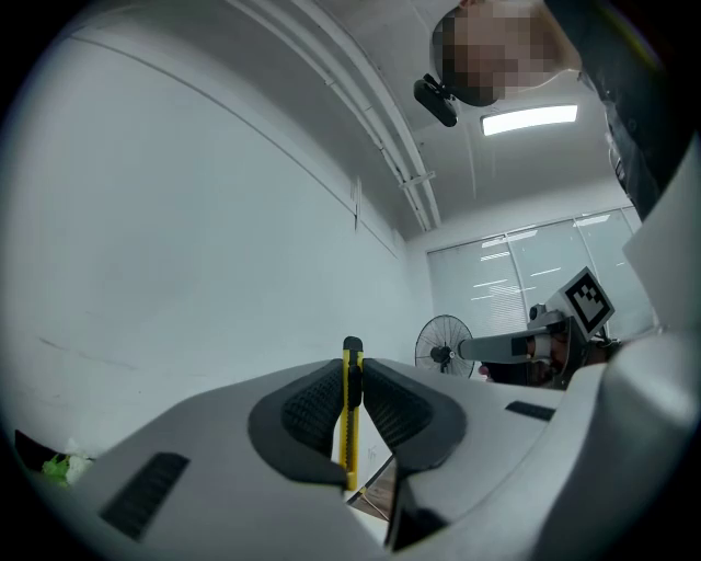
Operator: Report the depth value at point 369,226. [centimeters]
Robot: 145.0 centimetres
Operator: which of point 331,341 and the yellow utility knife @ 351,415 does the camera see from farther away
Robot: point 331,341
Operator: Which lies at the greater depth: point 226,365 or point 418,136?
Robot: point 418,136
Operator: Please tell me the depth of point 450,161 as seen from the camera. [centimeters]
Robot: 195.8 centimetres
